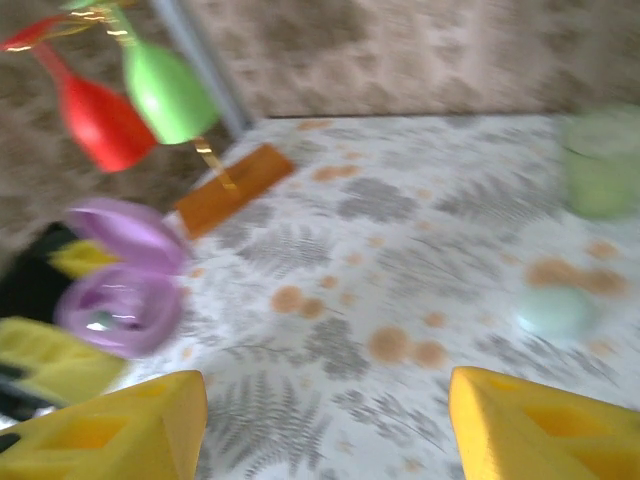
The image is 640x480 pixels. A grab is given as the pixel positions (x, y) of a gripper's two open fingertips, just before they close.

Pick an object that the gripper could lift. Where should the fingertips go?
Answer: [[505, 309], [604, 323]]

